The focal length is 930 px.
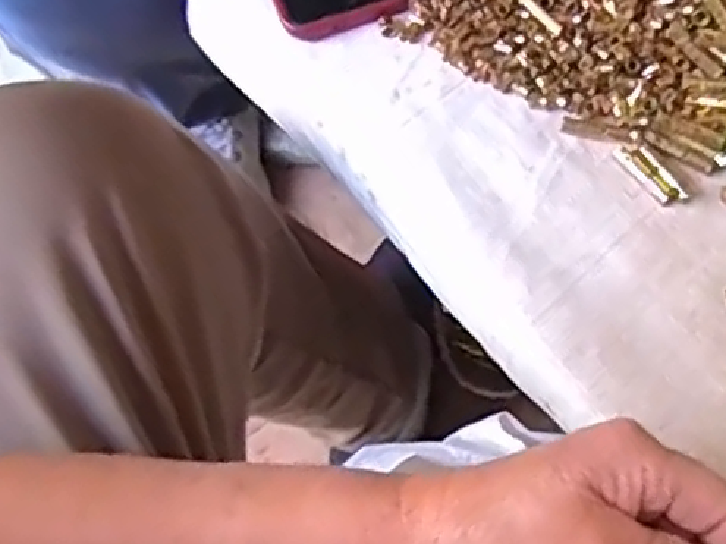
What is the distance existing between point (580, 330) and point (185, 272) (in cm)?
20.4

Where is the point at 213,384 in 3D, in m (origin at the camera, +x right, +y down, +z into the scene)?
(-0.074, 0.058, 0.519)

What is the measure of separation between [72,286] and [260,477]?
164 millimetres

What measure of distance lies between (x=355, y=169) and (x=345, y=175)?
1.0cm

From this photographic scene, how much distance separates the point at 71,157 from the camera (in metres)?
0.475

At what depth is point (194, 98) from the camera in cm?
83.0

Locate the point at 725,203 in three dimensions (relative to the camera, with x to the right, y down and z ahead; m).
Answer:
(0.195, -0.036, 0.474)

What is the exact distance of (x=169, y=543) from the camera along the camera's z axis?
35.3cm

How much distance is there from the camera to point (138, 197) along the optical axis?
19.19 inches

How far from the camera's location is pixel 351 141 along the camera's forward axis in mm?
528

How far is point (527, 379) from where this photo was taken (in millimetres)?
475

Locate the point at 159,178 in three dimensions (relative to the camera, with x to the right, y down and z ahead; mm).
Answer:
(-98, -48, 491)

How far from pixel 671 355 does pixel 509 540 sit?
0.557ft

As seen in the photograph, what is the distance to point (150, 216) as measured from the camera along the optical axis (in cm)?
49.1

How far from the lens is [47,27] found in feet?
2.138

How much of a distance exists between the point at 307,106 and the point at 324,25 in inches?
1.86

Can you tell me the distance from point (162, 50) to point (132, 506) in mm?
419

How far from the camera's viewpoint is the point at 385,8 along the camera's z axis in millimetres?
535
